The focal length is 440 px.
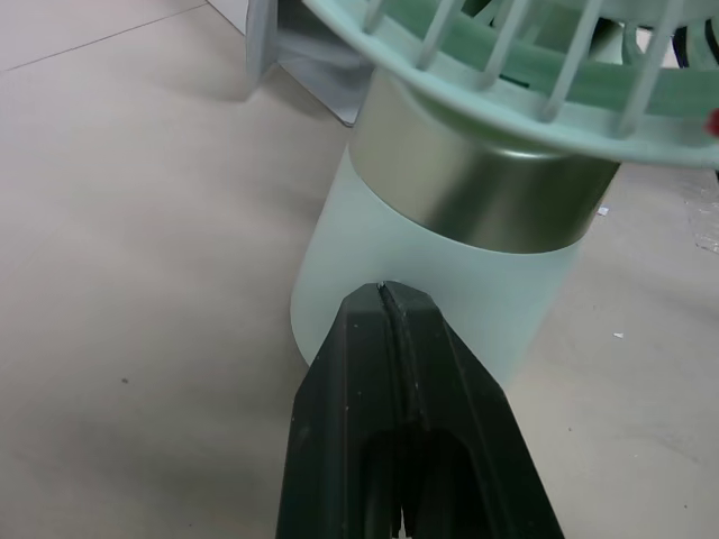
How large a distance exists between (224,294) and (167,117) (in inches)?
4.71

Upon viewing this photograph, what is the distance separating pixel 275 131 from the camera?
0.234m

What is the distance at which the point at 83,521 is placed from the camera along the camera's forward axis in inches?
4.01

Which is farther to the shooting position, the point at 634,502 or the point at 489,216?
the point at 634,502

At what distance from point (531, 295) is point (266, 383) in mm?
80

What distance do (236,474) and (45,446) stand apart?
4.8 cm

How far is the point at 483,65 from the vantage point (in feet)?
0.215

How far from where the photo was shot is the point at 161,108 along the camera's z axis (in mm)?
226

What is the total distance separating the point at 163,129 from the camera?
0.704 feet

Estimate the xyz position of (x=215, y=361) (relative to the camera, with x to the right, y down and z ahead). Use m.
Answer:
(-0.045, 0.028, 0.136)

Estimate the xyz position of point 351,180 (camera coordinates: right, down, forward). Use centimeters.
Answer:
(-0.3, -2.1, 10.8)

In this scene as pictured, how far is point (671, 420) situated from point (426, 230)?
126mm

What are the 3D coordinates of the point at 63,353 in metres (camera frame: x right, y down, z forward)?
(-0.087, 0.025, 0.129)

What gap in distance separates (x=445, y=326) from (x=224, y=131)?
0.184 m

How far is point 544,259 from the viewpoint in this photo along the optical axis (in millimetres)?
102

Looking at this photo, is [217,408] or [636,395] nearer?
[217,408]

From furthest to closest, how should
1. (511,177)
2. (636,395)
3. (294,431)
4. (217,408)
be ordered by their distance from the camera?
(636,395) > (217,408) > (511,177) > (294,431)

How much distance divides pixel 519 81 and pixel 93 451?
127 millimetres

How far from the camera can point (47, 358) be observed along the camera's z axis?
127 millimetres

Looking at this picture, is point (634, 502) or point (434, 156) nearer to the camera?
point (434, 156)

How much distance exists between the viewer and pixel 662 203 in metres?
0.263

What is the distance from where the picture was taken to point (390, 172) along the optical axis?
0.318ft

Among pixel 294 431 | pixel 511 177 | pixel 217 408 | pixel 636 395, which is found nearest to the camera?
pixel 294 431
